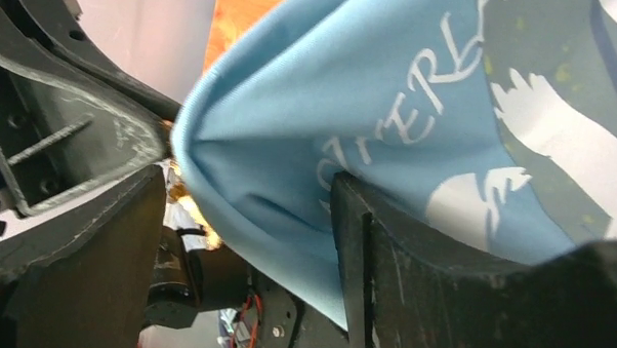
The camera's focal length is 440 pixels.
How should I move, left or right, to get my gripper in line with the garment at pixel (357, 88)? Right.
